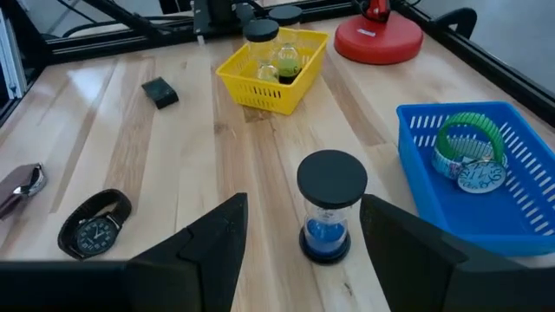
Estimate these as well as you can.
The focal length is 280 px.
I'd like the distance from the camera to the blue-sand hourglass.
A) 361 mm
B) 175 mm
B
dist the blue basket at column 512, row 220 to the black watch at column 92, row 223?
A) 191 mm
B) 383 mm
B
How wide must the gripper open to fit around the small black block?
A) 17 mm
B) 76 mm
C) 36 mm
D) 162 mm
C
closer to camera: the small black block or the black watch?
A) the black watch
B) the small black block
A
